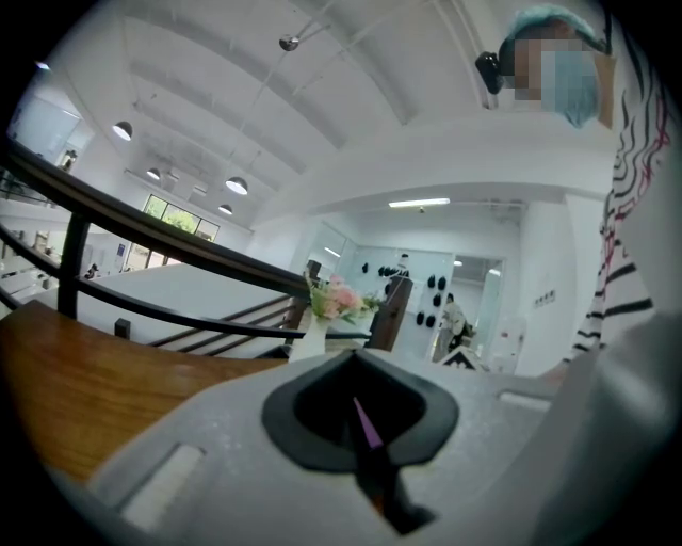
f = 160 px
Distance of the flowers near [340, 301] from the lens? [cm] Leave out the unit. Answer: 38.8
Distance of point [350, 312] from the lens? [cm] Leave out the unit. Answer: 40.1
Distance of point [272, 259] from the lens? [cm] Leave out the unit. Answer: 367.5
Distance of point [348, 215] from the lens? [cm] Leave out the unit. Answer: 426.2
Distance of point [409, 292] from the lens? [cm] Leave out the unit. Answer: 138.2
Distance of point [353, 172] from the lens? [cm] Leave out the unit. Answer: 226.3
